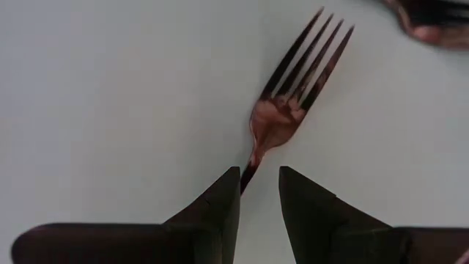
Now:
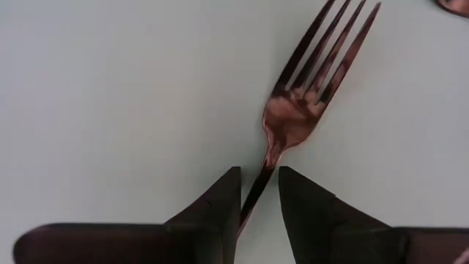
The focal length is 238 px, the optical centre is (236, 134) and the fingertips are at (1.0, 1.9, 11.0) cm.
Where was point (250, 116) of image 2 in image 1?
[240, 118]
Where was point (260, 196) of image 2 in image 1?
[246, 191]
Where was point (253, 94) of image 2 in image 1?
[242, 97]
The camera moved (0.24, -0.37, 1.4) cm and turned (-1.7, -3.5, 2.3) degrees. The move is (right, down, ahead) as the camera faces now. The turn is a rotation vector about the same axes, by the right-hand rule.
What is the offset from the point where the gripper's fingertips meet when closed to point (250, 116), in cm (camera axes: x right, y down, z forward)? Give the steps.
In image 1: (240, 118)
Lens distortion: small
Without the rotation = (240, 118) rotated by (1.7, 3.5, -2.3) degrees = (254, 110)
Disparity in y = 110 − 116 = -6 px, too small to triangulate
Depth ≈ 11.2 cm
Right of the camera = (x − centre x) × depth ÷ focal length = (250 − 236) × 11.2 ÷ 238 = 0.7 cm
Down from the camera = (y − centre y) × depth ÷ focal length = (116 − 134) × 11.2 ÷ 238 = -0.8 cm
From the fingertips = (right, down, depth) − fingertips = (0.7, -0.8, 11.2) − (1.0, 1.9, 11.0) = (-0.3, -2.7, 0.2) cm
Would closing now pinch that exact spot? no
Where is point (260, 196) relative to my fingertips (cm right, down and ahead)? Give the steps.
In image 1: (246, 191)
Lens distortion: small
Without the rotation = (246, 191) rotated by (1.7, 3.5, -2.3) degrees = (263, 183)
Disparity in y = 183 − 196 = -13 px
Pixels from centre = 183 − 134 = 49 px
Depth = (focal length × move down − pixels from centre × move ahead) ÷ disparity = (238 × (-0.37) − 49 × 1.4) ÷ (-13) = (-88.06 − 68.6) ÷ (-13) = -156.66 ÷ (-13) = 12.1 cm
Right of the camera = (x − centre x) × depth ÷ focal length = (260 − 236) × 12.1 ÷ 238 = 1.2 cm
Down from the camera = (y − centre y) × depth ÷ focal length = (196 − 134) × 12.1 ÷ 238 = 3.2 cm
From the fingertips = (right, down, depth) − fingertips = (1.2, 3.2, 12.1) − (1.0, 1.9, 11.0) = (0.2, 1.3, 1.1) cm
Would closing now pinch that exact spot? maybe
